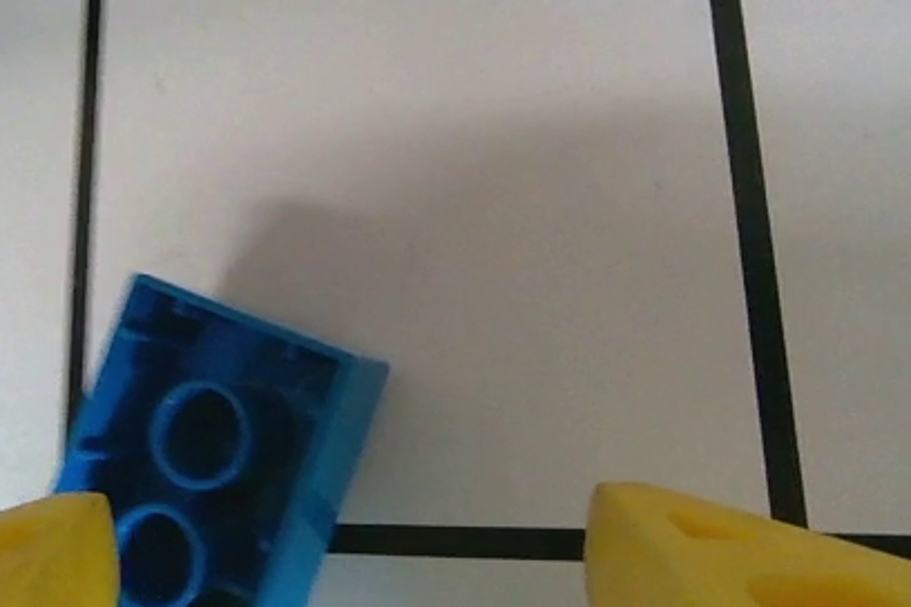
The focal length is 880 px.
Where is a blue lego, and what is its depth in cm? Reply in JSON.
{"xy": [206, 483], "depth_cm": 10.7}
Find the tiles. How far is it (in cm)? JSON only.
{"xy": [507, 228], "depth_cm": 12.3}
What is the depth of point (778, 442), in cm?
10.7
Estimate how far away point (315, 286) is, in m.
0.130
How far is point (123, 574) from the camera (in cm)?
10.5
